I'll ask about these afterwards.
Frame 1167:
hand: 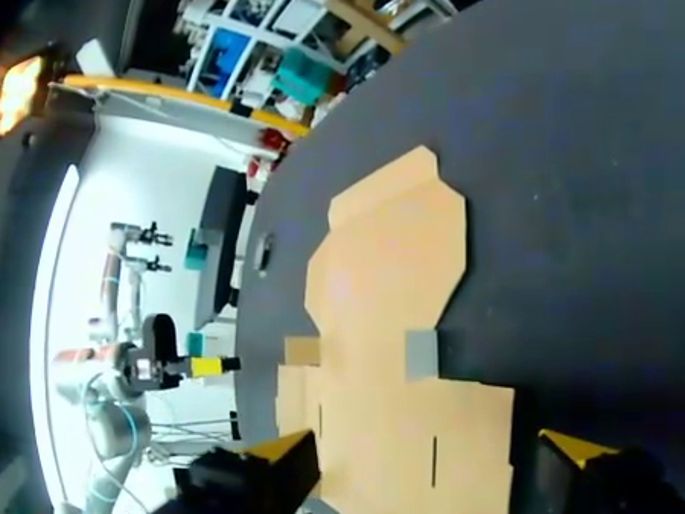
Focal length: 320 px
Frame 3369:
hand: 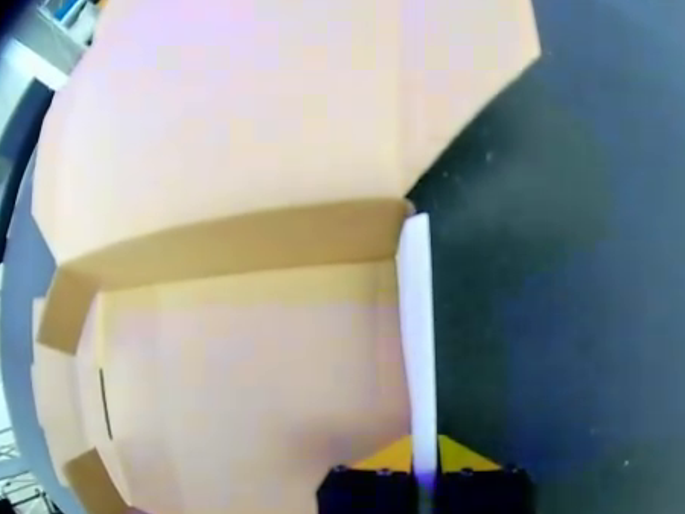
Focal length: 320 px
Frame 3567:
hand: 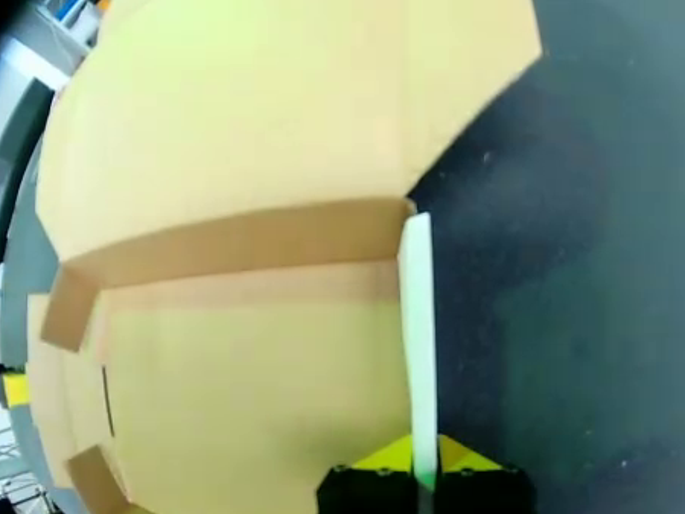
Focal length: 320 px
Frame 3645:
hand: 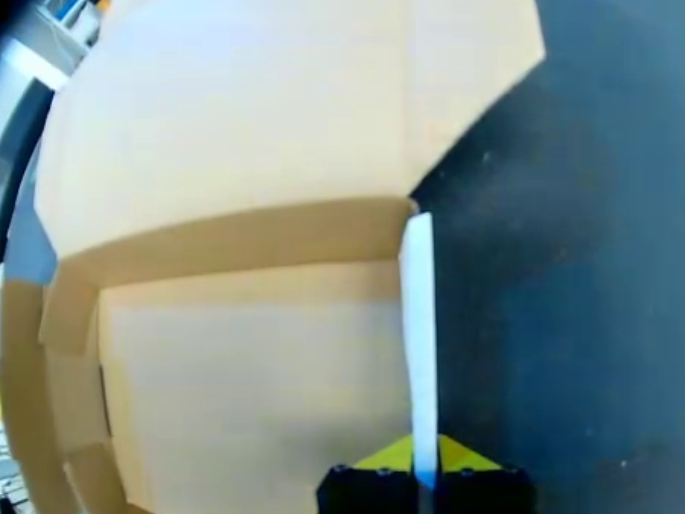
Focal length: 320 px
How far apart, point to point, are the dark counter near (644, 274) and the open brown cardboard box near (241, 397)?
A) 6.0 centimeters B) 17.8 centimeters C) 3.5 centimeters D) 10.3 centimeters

B

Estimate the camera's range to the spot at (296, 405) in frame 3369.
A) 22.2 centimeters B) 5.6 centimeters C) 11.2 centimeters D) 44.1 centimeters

C

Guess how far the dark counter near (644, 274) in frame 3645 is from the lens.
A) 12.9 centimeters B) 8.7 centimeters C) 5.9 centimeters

B

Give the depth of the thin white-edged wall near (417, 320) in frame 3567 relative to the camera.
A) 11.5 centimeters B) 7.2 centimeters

B

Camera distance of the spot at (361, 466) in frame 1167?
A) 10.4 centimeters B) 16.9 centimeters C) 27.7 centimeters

C

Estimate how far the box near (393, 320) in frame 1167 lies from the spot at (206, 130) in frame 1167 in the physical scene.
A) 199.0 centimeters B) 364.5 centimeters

B

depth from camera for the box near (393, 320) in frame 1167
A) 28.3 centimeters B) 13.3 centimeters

A

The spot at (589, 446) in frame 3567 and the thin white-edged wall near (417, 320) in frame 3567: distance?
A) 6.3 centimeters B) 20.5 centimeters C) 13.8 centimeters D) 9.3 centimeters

D

